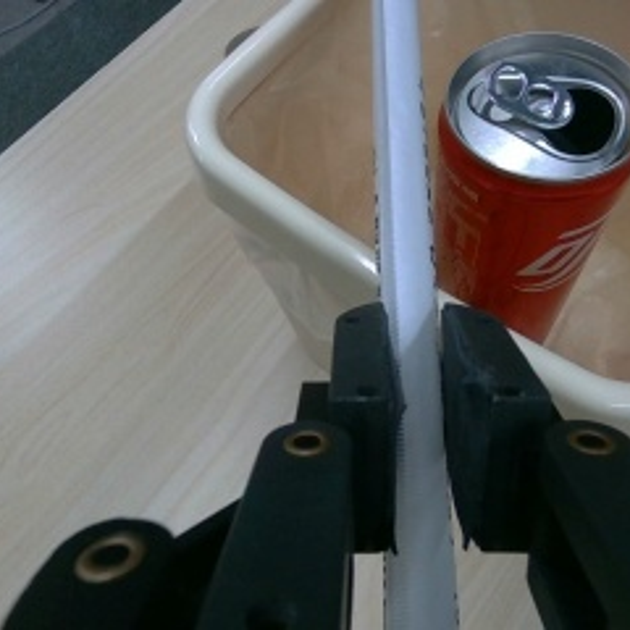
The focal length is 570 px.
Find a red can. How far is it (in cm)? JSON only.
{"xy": [534, 198], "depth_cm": 14.8}
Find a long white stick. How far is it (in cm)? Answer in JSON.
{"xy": [400, 198], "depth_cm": 12.4}
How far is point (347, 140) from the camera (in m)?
0.236
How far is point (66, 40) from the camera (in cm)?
134.6
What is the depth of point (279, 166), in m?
0.204
